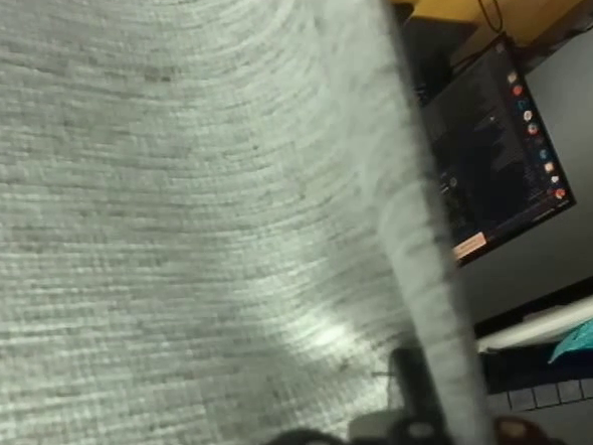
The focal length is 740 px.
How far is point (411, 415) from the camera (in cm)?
13.3
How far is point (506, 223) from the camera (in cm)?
126.6
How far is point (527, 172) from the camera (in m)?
1.20
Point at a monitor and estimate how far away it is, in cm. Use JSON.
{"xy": [498, 150], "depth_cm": 125.4}
